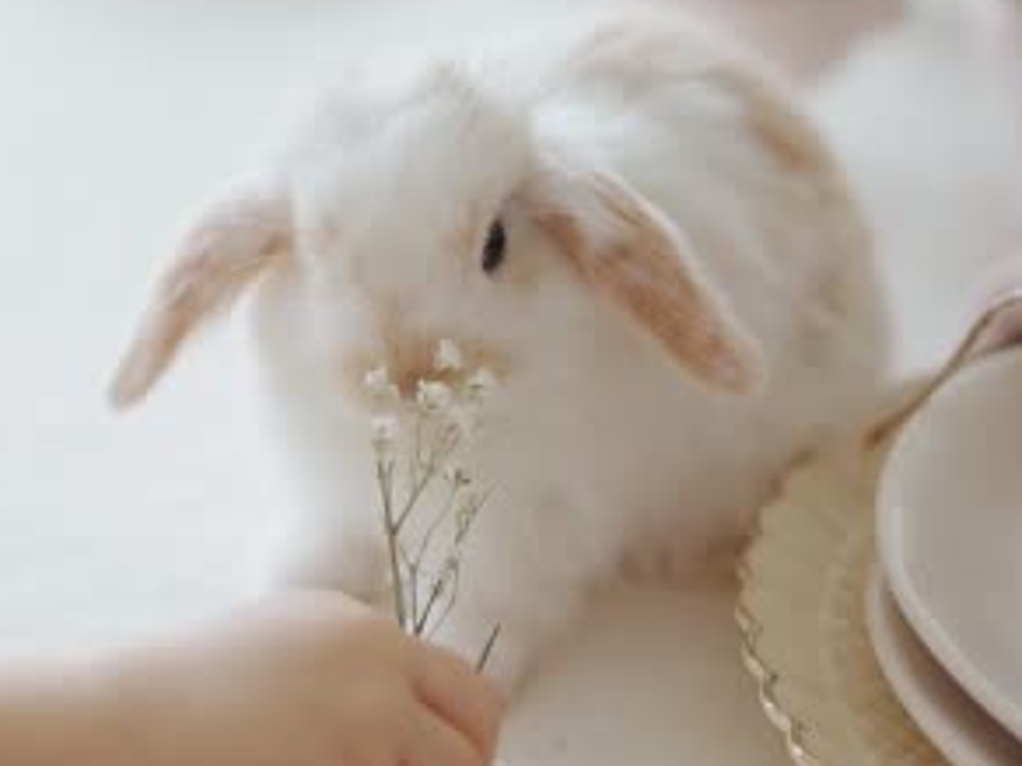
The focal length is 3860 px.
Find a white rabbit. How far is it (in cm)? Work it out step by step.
Pixel: (561, 292)
Edge pixels: (120, 369), (869, 271)
Apparent size = sqrt((869 - 120)**2 + (369 - 271)**2) = 755 px
Real size ~ 15.5 cm
Distance from the camera = focal length * real size / apparent size = 3860 * 15.5 / 755 = 79.2 cm
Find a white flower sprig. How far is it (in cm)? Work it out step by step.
Pixel: (428, 484)
Edge pixels: (428, 634), (435, 348)
Apparent size = sqrt((435 - 428)**2 + (634 - 348)**2) = 286 px
Real size ~ 5.8 cm
Distance from the camera = focal length * real size / apparent size = 3860 * 5.8 / 286 = 78.3 cm
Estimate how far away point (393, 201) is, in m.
0.76
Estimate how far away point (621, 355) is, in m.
0.80
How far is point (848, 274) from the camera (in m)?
0.84
